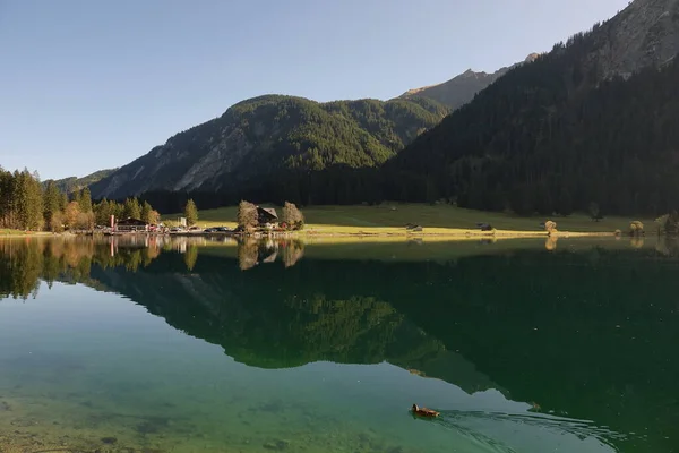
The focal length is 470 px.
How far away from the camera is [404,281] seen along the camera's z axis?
43562mm

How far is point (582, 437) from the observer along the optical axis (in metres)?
12.9

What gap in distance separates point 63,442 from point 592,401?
15.6 meters

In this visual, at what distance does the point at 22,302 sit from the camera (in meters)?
32.0

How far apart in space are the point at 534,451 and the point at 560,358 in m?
9.27

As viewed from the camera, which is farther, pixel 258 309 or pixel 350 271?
pixel 350 271

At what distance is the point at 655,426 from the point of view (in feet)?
44.2

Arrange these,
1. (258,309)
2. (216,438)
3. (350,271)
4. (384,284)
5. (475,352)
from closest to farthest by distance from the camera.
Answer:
(216,438) → (475,352) → (258,309) → (384,284) → (350,271)

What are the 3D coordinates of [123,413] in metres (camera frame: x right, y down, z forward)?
(-6.23, 5.41, 13.54)

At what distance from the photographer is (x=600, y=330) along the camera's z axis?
2505cm

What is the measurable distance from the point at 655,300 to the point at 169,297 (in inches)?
1388

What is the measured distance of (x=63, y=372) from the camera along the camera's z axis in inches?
685

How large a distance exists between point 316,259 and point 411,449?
52.6m

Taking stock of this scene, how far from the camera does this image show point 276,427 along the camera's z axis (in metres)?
12.8

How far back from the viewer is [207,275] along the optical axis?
152 ft

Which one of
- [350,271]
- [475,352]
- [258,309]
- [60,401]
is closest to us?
[60,401]

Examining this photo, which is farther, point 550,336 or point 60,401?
point 550,336

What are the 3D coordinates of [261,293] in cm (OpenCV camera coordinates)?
(-597, 519, 3609)

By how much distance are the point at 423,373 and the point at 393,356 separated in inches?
101

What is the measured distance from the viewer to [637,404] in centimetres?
1512

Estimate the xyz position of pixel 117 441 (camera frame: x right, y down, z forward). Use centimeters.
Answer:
(-558, 538, 1177)

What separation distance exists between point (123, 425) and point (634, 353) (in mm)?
20481

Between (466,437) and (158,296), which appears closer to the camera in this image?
(466,437)
